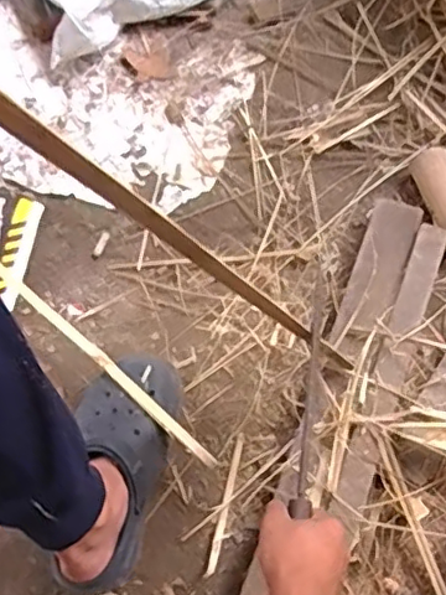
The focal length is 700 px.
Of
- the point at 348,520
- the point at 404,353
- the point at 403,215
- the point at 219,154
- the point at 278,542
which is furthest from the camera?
the point at 219,154

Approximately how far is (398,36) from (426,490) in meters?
0.654

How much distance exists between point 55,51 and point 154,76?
136mm

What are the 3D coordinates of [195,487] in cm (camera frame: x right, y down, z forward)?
(-3.3, 22.9, 82.5)

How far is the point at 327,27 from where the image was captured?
1.061m

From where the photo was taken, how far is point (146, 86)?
3.480 feet

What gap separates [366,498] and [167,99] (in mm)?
625

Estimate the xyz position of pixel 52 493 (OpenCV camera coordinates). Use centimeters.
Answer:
(-15.0, 17.4, 61.5)

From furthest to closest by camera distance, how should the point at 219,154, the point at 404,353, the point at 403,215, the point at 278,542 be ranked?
the point at 219,154, the point at 403,215, the point at 404,353, the point at 278,542

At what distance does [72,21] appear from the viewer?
1010mm

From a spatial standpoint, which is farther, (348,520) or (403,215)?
(403,215)

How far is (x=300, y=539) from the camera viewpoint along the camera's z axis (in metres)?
0.565

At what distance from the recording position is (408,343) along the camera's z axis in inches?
31.97

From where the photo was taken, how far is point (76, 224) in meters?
0.991

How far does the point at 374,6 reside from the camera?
106.4 centimetres

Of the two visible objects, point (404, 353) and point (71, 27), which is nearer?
point (404, 353)

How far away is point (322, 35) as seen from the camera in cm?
105.8

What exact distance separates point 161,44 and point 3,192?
0.315 meters

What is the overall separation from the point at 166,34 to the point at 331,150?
304mm

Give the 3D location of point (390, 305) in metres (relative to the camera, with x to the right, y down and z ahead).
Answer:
(0.204, 0.011, 0.840)

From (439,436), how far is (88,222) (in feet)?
1.799

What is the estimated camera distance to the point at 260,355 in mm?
898
